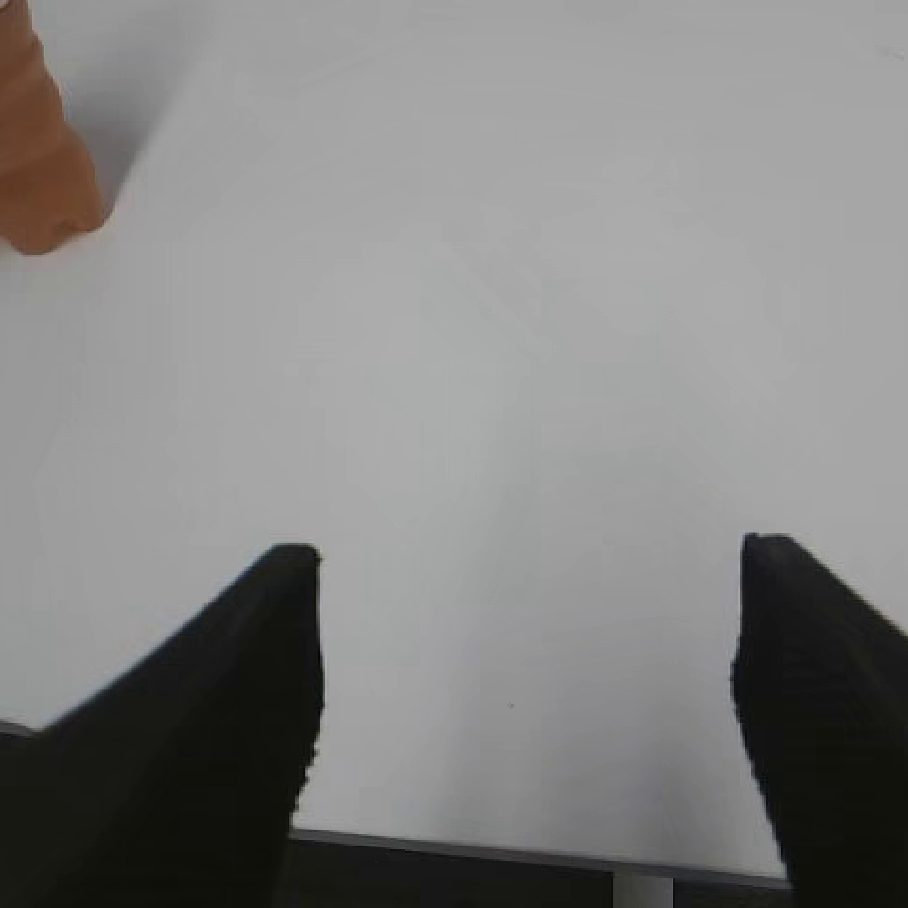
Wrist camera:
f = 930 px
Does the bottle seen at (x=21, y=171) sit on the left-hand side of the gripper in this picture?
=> Yes.
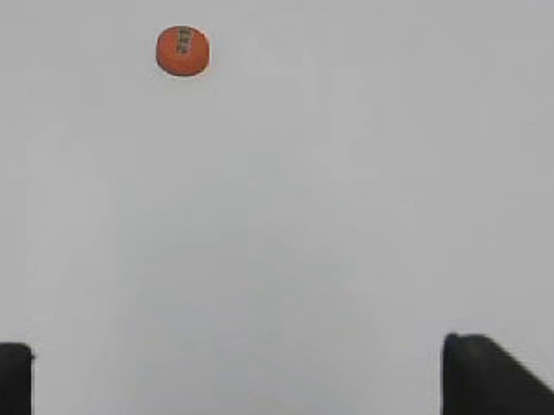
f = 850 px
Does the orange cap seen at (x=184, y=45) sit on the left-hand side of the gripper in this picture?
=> Yes.
